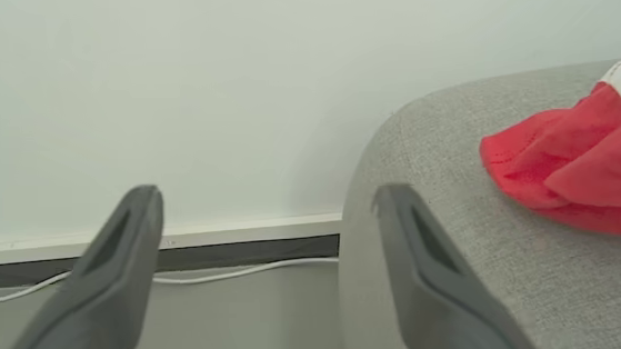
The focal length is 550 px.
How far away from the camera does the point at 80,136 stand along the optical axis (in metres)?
0.540

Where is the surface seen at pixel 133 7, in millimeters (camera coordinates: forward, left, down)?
(467, 156, -148)

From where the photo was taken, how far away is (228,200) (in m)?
0.612

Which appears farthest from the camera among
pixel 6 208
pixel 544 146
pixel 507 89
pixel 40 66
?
pixel 6 208

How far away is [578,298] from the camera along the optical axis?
0.749ft

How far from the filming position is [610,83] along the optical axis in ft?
0.762

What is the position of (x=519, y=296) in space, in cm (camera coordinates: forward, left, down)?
(23.9, -8.6, 5.0)

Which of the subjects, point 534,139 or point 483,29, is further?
point 483,29

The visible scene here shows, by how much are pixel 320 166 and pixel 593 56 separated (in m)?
0.284

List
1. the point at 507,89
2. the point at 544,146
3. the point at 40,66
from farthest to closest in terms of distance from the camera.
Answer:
the point at 40,66
the point at 507,89
the point at 544,146

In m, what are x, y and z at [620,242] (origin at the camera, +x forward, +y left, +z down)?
(0.241, -0.128, 0.028)

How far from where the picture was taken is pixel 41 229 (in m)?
0.605

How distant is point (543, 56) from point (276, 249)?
0.346 metres

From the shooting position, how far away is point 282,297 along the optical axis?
0.615 meters

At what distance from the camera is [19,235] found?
1.986 feet

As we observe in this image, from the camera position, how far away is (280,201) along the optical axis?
2.040 feet

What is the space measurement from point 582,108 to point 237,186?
416mm

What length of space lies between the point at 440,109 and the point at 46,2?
345 millimetres

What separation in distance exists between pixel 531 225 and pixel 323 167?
0.349m

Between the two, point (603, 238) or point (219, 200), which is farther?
point (219, 200)

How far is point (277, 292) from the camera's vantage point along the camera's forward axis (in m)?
0.620

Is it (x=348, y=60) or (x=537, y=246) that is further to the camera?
(x=348, y=60)

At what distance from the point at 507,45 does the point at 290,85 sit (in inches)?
8.12
